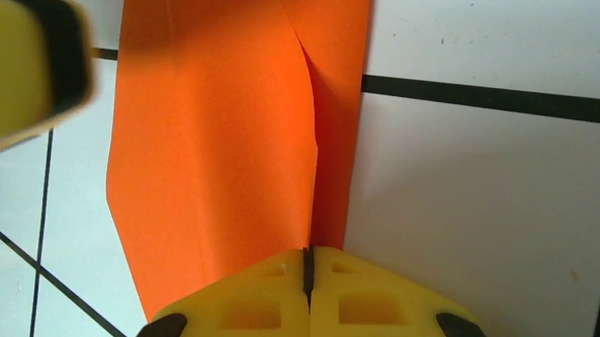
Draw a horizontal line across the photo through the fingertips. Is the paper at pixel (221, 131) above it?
Yes.
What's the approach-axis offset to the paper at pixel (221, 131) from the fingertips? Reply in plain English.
Looking down the gripper's axis, the fingertips are behind the paper at pixel (221, 131) by 27mm.
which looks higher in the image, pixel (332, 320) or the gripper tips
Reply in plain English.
In the image, the gripper tips appear higher than pixel (332, 320).
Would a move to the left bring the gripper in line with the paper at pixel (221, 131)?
yes
